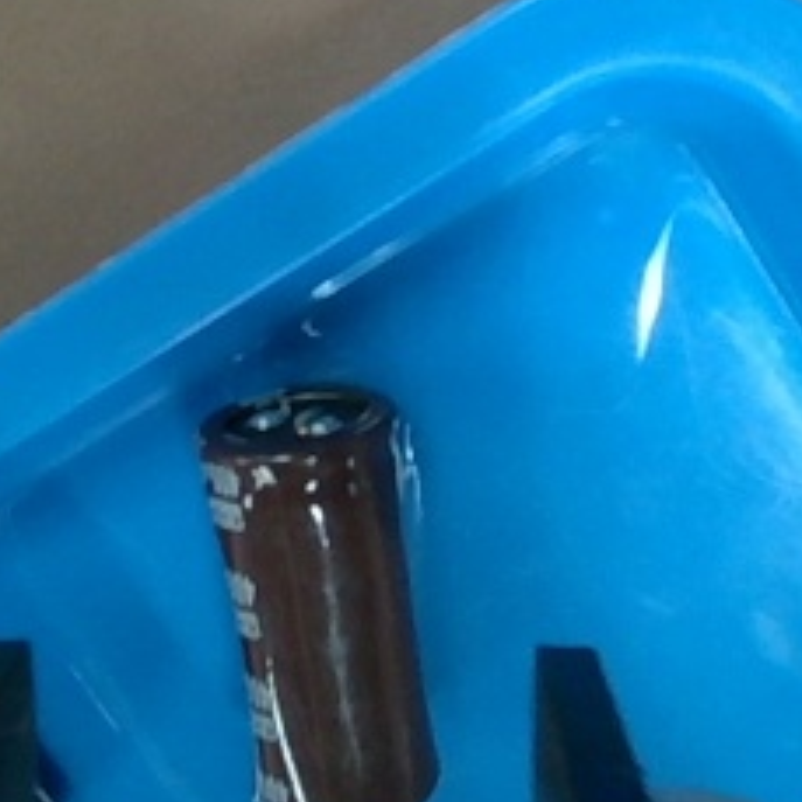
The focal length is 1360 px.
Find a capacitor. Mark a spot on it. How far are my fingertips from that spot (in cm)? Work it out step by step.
Where the fingertips would meet: pixel (279, 755), depth ≈ 16.4 cm
Capacitor: pixel (323, 607), depth ≈ 18.9 cm
Ahead = object depth - fingertip depth = 18.9 - 16.4 = 2.5 cm
Right of the fingertips ≈ 0.5 cm
Down from the fingertips ≈ -1.1 cm
Total distance = sqrt(ahead^2 + right^2 + down^2) = sqrt(2.5^2 + 0.5^2 + (-1.1)^2) = 2.8 cm
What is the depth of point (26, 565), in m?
0.22
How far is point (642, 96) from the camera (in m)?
0.18
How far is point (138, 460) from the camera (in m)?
0.22
